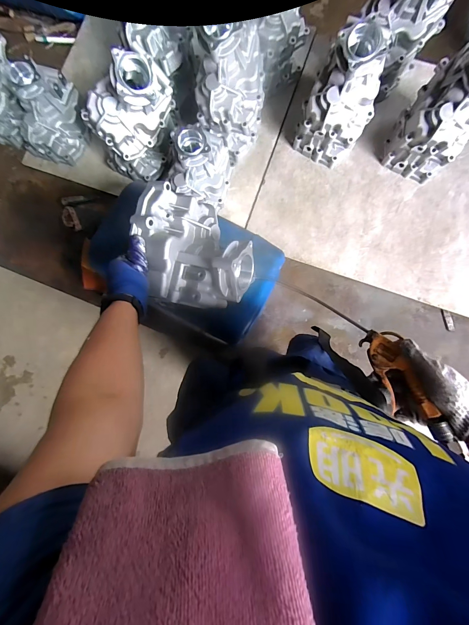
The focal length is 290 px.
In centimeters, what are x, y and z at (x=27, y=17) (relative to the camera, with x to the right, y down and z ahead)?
(-73.5, -105.2, 102.0)

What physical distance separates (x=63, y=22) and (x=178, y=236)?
114.1cm

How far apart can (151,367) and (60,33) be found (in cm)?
133.2

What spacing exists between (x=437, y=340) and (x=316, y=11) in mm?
1719

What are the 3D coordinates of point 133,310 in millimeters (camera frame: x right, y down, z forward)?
(-154, -3, 434)

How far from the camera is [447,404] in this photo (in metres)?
0.358

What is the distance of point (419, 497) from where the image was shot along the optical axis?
175 millimetres

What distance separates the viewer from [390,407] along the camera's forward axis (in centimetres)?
40.3

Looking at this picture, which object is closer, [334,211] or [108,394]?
[108,394]

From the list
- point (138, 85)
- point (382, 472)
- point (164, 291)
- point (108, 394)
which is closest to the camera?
point (382, 472)

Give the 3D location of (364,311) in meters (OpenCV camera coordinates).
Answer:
(0.406, -0.002, 0.895)

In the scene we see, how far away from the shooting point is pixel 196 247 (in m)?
0.552

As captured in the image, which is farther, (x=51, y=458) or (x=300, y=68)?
(x=300, y=68)

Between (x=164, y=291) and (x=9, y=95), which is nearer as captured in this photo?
(x=164, y=291)

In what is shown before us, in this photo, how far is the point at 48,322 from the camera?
149.6 cm

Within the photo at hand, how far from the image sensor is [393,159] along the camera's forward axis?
2.920 ft

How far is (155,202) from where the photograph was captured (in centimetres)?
52.8

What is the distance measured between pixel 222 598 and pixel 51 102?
118.5 centimetres

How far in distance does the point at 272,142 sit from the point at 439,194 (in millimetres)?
560

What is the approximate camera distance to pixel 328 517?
0.138 meters

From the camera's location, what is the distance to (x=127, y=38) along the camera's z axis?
0.761 meters

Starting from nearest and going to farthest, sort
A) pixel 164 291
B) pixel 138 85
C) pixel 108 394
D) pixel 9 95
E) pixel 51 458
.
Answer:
pixel 51 458
pixel 108 394
pixel 164 291
pixel 138 85
pixel 9 95

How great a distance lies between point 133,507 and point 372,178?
1068mm
